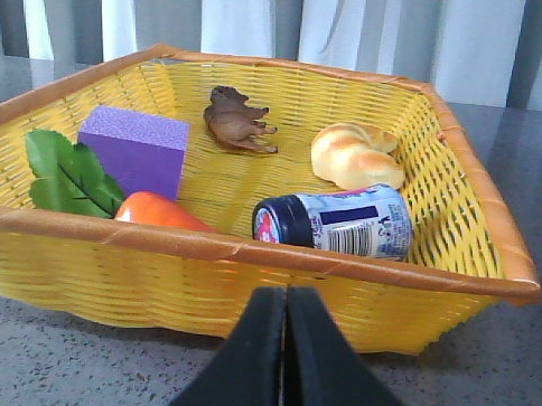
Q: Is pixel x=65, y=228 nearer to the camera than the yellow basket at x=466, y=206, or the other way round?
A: Pixel x=65, y=228.
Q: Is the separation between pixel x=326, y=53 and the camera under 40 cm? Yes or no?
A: No.
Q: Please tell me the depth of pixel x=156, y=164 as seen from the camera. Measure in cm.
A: Approximately 33.2 cm.
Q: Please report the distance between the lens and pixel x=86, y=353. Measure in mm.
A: Approximately 268 mm.
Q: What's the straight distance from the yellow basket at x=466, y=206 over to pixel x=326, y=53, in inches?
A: Approximately 18.0 in.
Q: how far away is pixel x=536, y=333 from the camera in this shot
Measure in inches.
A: Approximately 12.1 in.
